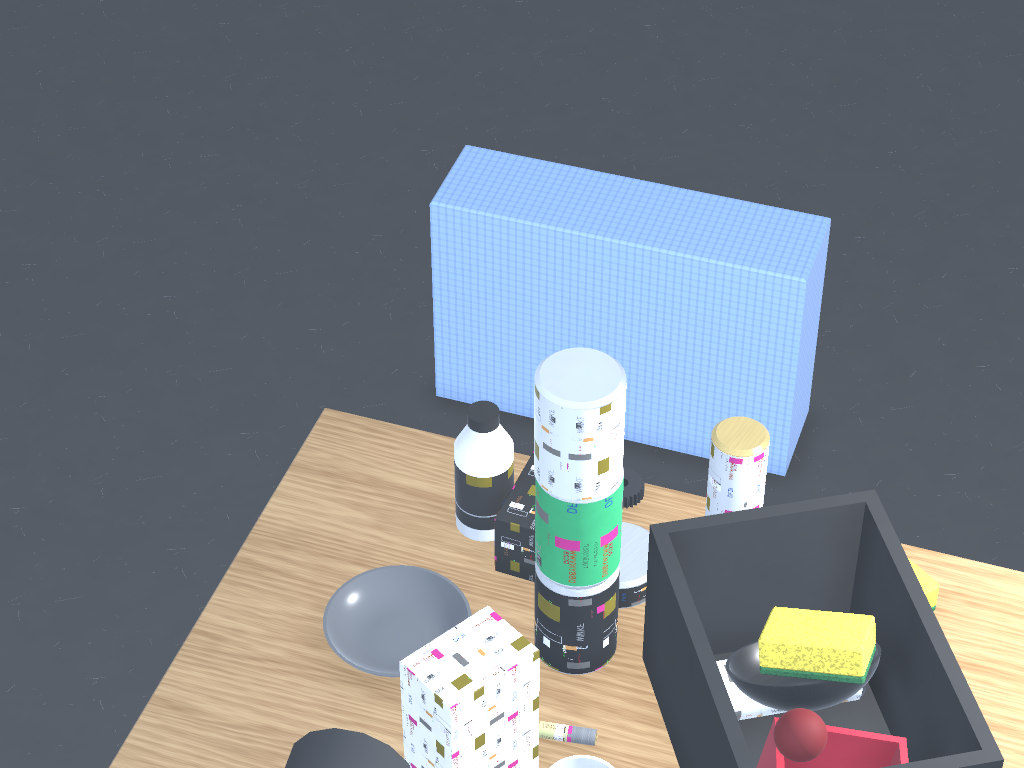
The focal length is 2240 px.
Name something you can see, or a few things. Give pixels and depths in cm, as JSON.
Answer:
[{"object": "battery", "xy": [567, 733], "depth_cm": 192.4}]

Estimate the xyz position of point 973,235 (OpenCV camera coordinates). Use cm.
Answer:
(82.5, -26.5, 399.4)

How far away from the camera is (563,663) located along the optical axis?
1.98 meters

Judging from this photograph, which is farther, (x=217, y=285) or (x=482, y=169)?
(x=217, y=285)

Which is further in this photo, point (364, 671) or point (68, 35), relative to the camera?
point (68, 35)

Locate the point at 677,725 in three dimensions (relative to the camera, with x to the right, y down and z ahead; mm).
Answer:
(140, 290, 1896)

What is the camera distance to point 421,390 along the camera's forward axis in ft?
12.10

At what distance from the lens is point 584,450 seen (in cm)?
179.8

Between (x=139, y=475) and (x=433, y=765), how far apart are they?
1.80 meters

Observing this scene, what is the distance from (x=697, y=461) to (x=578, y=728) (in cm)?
166.2

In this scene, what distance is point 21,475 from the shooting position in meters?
3.54

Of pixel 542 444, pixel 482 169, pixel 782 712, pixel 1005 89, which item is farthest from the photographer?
pixel 1005 89

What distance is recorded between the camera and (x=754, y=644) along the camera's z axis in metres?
1.92

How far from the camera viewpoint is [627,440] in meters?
3.60

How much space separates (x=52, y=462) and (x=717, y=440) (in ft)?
5.89

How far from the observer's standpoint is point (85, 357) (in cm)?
375.3

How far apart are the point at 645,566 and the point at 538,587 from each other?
14.0 cm

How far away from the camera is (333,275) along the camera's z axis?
3.91 metres
